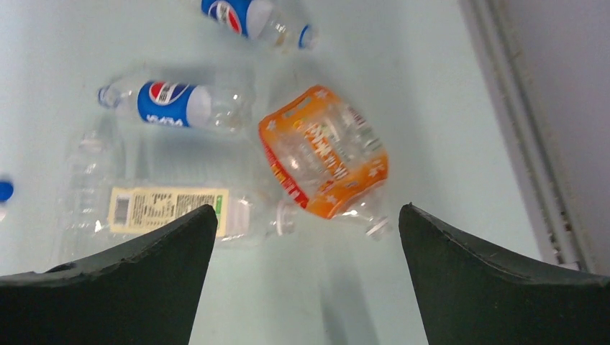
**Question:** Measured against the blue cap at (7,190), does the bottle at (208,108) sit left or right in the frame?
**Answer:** Right

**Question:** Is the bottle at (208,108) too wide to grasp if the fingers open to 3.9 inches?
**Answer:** Nope

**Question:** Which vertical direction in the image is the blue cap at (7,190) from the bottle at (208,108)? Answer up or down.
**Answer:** Down

